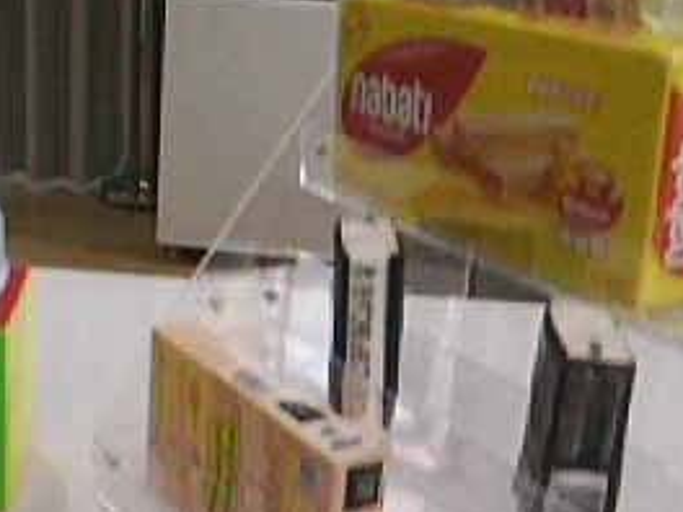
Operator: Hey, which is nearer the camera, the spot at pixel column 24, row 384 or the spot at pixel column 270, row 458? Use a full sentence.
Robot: Between the spot at pixel column 24, row 384 and the spot at pixel column 270, row 458, the one more in the foreground is the spot at pixel column 270, row 458.
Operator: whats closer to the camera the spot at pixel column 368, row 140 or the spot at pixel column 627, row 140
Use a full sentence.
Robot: Weighing the spot at pixel column 368, row 140 against the spot at pixel column 627, row 140 for camera distance, the nearer is the spot at pixel column 627, row 140.
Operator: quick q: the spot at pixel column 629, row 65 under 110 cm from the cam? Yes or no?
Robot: yes
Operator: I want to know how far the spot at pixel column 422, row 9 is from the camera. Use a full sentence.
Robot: Measured from the camera, the spot at pixel column 422, row 9 is 53.5 cm away.
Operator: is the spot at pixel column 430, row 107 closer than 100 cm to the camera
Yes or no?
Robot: yes
